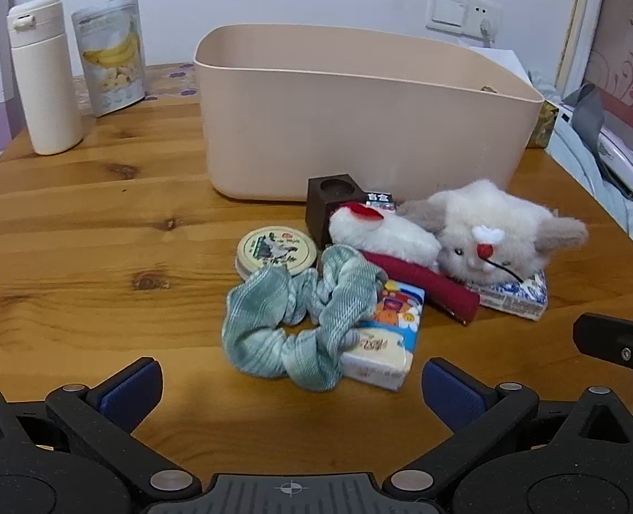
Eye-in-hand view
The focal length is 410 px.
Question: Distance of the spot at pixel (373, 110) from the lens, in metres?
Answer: 0.268 metres

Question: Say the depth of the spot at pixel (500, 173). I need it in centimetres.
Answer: 32.1 centimetres

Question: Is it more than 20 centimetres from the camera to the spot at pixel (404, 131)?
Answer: Yes

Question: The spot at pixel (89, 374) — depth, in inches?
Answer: 7.8 inches

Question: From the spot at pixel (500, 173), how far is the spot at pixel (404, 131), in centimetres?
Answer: 10.4 centimetres

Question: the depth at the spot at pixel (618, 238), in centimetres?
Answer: 36.0 centimetres

